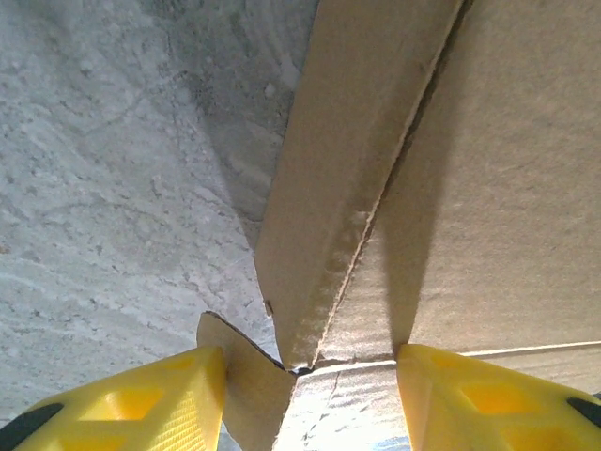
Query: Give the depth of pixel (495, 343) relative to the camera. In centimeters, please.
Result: The depth is 10.8 cm.
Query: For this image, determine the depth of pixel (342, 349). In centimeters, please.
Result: Looks like 8.6 cm.
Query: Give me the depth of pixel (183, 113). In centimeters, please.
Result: The camera is 8.2 cm from pixel (183, 113).
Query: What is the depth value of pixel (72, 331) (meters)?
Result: Looks like 0.105 m.
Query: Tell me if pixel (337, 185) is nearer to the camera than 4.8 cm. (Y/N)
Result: N.
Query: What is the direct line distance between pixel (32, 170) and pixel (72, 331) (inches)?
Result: About 2.0 in apart.
